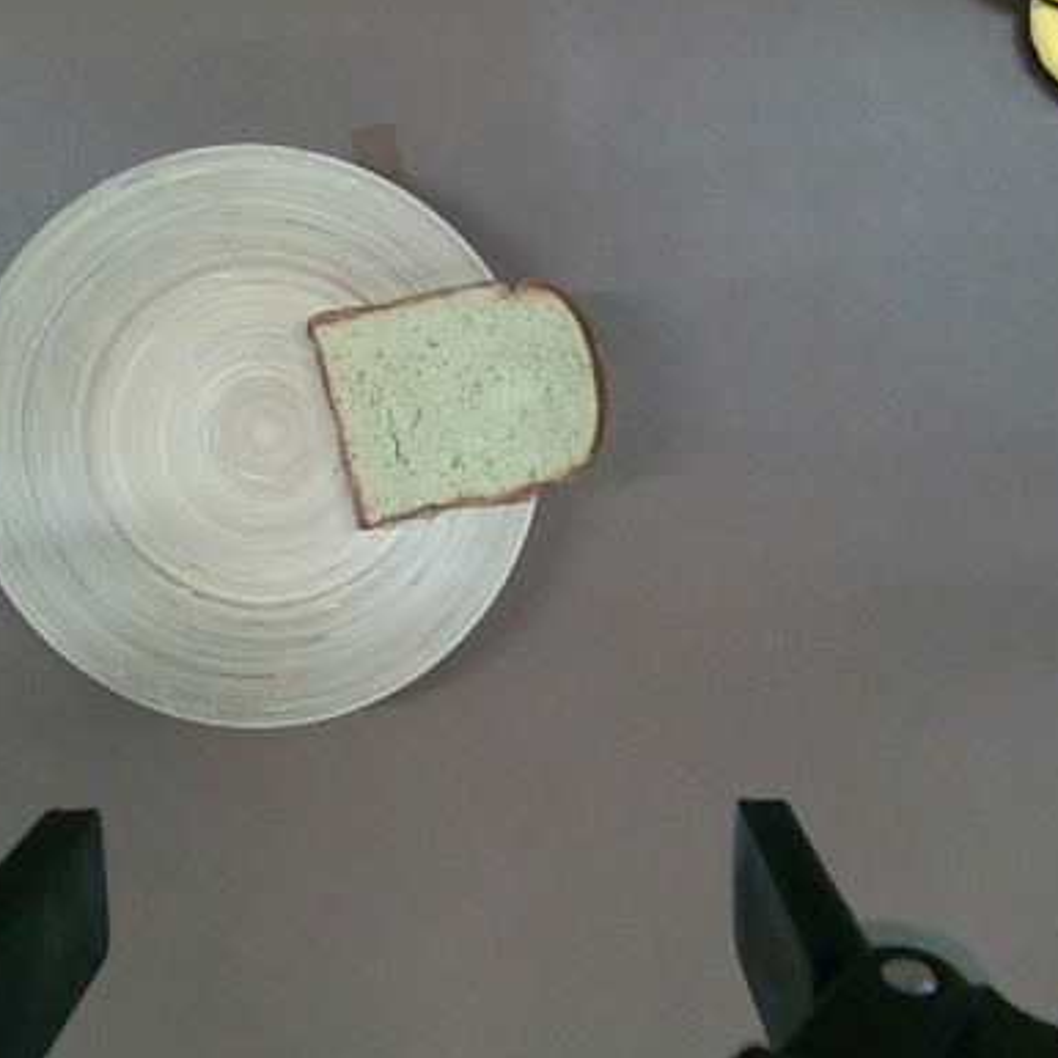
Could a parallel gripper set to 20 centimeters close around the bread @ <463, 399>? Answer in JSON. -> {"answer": true}
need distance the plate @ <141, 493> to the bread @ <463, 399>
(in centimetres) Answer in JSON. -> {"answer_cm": 18.7}
